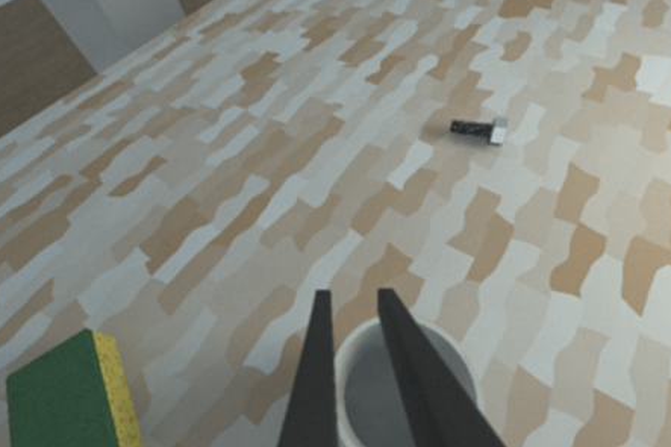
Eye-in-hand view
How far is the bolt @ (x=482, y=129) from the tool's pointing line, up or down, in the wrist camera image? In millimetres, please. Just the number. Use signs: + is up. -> 72
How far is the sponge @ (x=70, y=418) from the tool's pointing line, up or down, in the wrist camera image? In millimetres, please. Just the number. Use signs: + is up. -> -114
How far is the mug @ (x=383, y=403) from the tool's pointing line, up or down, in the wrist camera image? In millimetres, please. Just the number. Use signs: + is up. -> -112
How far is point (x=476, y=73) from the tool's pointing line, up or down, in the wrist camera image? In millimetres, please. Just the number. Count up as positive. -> 141
